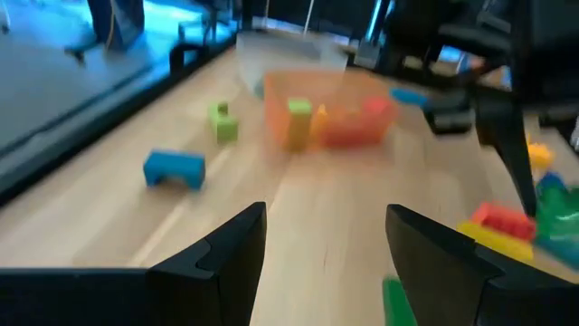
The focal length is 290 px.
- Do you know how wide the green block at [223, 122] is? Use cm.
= 3.6
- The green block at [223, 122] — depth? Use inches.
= 15.7
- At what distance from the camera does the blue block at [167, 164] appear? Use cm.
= 32.6
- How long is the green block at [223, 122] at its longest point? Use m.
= 0.059
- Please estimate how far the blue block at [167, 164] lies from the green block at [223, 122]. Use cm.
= 10.4
